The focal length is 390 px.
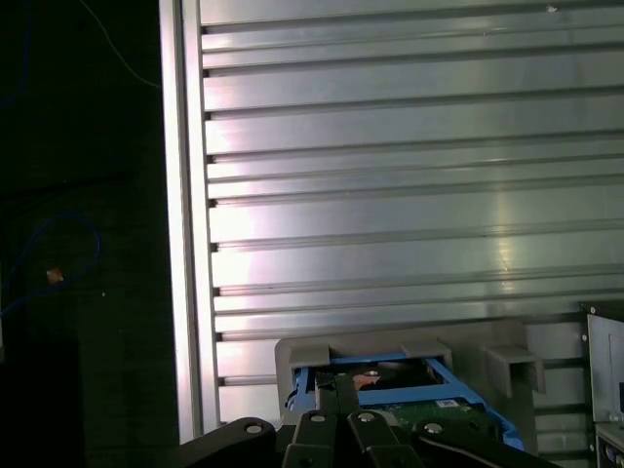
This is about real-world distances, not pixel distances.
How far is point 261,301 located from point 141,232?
970 mm

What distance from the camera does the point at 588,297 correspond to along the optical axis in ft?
1.10

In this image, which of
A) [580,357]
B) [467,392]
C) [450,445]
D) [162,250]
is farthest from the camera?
[162,250]

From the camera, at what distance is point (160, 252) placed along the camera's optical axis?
1.18 meters

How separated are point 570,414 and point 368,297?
0.668 feet

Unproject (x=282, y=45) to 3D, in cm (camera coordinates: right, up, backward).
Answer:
(-2.7, 17.5, -34.7)

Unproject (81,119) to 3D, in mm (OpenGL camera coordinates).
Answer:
(-728, 377, -1203)

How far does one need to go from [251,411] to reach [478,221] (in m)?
0.26

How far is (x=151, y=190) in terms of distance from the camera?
1186mm

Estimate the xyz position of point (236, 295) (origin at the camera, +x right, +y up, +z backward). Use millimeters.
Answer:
(-68, -51, -344)

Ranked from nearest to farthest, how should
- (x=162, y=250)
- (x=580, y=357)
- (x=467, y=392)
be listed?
(x=467, y=392)
(x=580, y=357)
(x=162, y=250)

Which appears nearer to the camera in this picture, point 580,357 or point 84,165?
point 580,357

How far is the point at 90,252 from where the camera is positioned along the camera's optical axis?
3.894 feet

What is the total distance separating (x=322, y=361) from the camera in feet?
0.96

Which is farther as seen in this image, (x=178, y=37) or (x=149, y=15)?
(x=149, y=15)

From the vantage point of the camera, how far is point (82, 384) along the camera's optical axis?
1168 millimetres

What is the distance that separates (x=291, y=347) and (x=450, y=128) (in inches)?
9.42

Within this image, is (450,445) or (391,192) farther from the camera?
(391,192)

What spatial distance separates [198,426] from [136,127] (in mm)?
1093

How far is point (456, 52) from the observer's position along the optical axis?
1.126 feet

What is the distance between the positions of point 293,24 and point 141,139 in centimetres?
99.7

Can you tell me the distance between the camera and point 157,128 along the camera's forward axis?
1.19m

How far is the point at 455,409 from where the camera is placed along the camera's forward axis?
204mm
